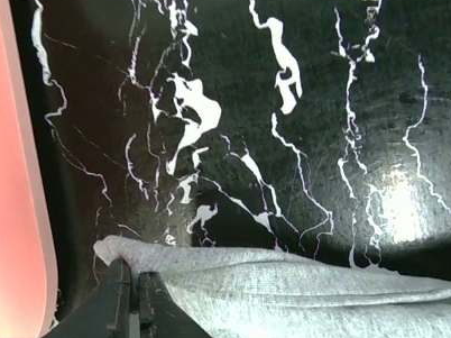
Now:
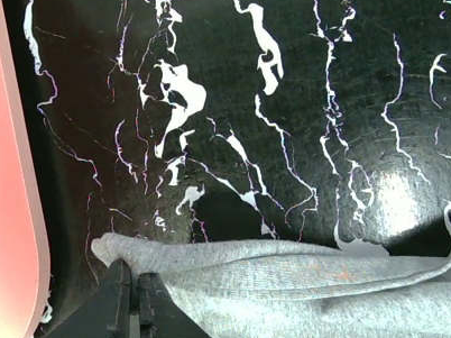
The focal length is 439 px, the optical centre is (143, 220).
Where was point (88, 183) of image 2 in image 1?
[96, 198]
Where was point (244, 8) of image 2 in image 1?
[262, 22]
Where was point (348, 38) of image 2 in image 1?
[370, 58]
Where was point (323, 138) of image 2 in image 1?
[341, 161]
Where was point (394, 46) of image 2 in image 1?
[419, 68]
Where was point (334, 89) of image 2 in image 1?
[355, 110]
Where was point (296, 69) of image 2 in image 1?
[316, 88]
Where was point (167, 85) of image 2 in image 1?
[181, 100]
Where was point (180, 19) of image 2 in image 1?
[195, 32]
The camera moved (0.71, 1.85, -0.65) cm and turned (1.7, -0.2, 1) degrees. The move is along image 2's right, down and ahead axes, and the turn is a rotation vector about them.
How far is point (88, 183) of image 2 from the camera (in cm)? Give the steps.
Same point in image 1: (96, 198)
Lens distortion: small
Without the rotation = (96, 198) rotated by (-1.7, 0.2, -1) degrees = (97, 212)
Shift in y = 212 - 183 = 29 px
Pixels from centre = 212 - 220 = -8 px
Depth = (focal length × move down - pixels from centre × move ahead) / shift = (439 × 1.85 - (-8) × (-0.65)) / 29 = (812.15 - 5.2) / 29 = 806.95 / 29 = 27.8 cm
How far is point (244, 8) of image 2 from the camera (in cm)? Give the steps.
Same point in image 1: (262, 22)
Lens distortion: small
Without the rotation = (262, 22) rotated by (-1.7, 0.2, -1) degrees = (259, 35)
Shift in y = 35 - 8 = 27 px
Pixels from centre = 35 - 220 = -185 px
Depth = (focal length × move down - pixels from centre × move ahead) / shift = (439 × 1.85 - (-185) × (-0.65)) / 27 = (812.15 - 120.25) / 27 = 691.9 / 27 = 25.6 cm
